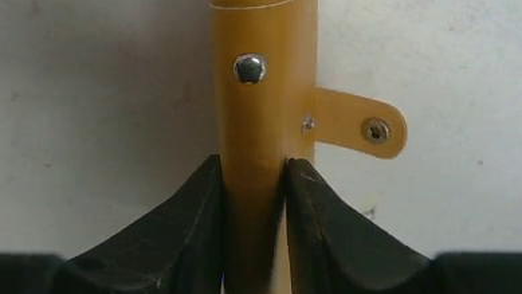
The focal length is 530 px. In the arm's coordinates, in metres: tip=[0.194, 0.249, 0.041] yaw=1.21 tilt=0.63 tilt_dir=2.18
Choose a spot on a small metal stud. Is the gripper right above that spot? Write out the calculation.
Small metal stud: pixel (248, 69)
Spot straight below the gripper: (210, 118)
Gap right in the image: about -0.010 m (measured in the arm's xy plane; from this camera angle, the point appears right of the landing spot)
Gap up in the image: about 0.038 m
Image right, in the arm's axes = (cos(yaw), sin(yaw)) = (cos(1.21), sin(1.21)) = (0.353, 0.936)
Image up, in the arm's axes = (-sin(yaw), cos(yaw)) = (-0.936, 0.353)
Move = gap right * image right + gap up * image up = -0.010 * (0.353, 0.936) + 0.038 * (-0.936, 0.353) = (-0.039, 0.004) m
Goal = tip + move = (0.194, 0.249) + (-0.039, 0.004) = (0.155, 0.253) m
Distance to move = sqrt((-0.039)^2 + 0.004^2) = 0.039 m
Lined up (within 0.02 m)? 0.039 >= 0.02, so no
